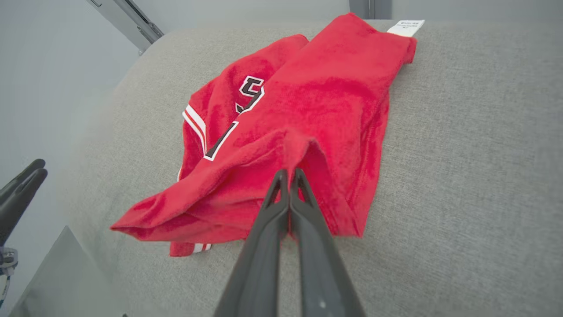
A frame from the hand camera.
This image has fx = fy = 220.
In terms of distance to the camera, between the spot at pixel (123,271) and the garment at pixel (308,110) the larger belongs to the spot at pixel (123,271).
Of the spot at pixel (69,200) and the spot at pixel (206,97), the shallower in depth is the spot at pixel (206,97).
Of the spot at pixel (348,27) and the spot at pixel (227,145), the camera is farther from the spot at pixel (348,27).
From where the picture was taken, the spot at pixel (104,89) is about eighty-four centimetres away.
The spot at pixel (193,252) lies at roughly twenty-three centimetres from the camera.
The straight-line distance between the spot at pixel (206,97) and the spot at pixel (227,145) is ten centimetres.
